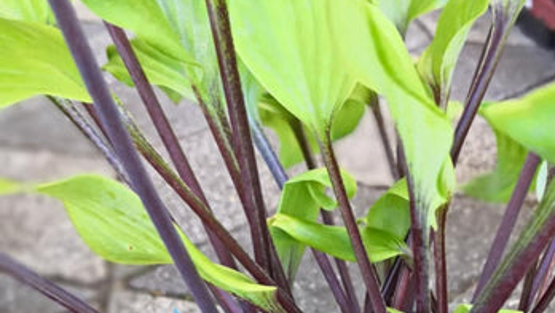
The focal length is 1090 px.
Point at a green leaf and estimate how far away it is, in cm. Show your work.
Pixel: (134, 232)
Edges: (0, 181), (278, 305)
Apparent size = √((278 − 0)² + (305 − 181)²) = 304 px
Real size ≈ 12.7 cm
Depth = focal length × real size / apparent size = 1090 × 12.7 / 304 = 45.5 cm
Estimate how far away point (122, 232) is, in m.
0.46
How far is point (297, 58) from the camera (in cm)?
44.0
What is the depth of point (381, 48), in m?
0.33
